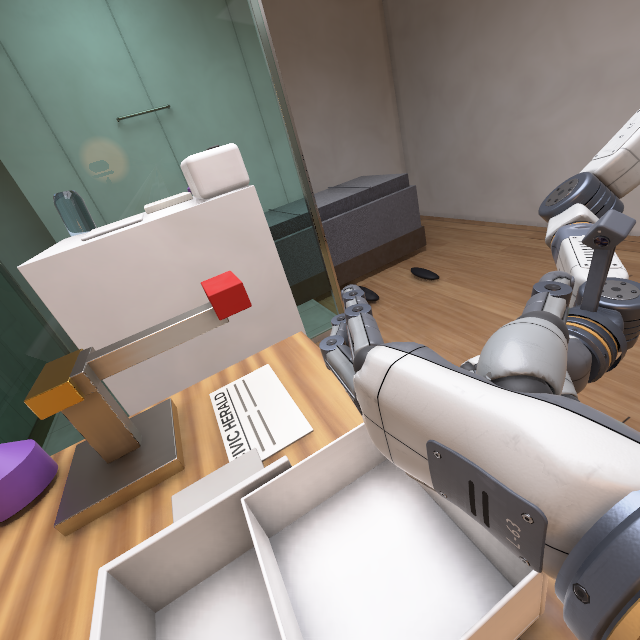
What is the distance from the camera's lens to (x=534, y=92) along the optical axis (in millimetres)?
2295

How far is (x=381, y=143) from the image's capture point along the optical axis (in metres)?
3.500

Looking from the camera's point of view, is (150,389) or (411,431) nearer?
(411,431)

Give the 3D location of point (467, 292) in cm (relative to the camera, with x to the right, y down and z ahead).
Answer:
(93.8, -17.5, 211.9)

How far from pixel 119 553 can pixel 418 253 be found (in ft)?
9.361

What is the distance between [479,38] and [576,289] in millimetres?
3051

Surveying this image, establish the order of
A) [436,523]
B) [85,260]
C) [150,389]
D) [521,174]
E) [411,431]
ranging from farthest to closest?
[521,174] → [150,389] → [85,260] → [436,523] → [411,431]

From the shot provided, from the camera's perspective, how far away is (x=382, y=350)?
0.469ft

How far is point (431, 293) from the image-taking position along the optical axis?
223.3 cm

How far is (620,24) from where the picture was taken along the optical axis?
179.8cm

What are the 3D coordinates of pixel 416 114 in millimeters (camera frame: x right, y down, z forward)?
(946, -2014, 3264)

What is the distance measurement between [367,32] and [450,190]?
1633 mm

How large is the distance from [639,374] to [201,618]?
1645 millimetres

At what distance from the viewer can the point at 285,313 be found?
49.52 inches

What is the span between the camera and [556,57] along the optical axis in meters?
2.104

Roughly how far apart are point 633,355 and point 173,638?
1764 mm

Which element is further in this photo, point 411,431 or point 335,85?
point 335,85

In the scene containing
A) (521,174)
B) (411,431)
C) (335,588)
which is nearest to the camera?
(411,431)

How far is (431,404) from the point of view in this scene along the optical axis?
0.390ft

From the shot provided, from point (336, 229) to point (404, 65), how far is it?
198.4cm

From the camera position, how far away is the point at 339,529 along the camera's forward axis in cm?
32.9

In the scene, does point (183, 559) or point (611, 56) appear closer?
point (183, 559)

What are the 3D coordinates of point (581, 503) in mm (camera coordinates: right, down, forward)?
(68, 48, 86)
